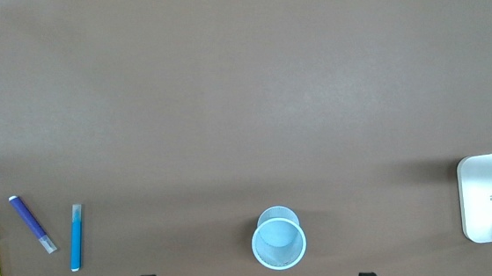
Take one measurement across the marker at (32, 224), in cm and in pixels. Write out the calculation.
Actual span ≈ 13.4 cm
Edges: (11, 196), (53, 251)
Span in pixels = √((53 - 11)² + (251 - 196)²) = 69 px
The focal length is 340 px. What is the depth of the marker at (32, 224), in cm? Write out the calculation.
Depth = focal length × actual span / span in pixels = 340 × 13.4 / 69 = 66.0 cm
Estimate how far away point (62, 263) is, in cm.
67.5
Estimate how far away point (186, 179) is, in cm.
66.1
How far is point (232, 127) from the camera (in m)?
0.653
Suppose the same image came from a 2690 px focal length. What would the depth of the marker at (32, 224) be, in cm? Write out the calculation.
Depth = focal length × actual span / span in pixels = 2690 × 13.4 / 69 = 522.4 cm
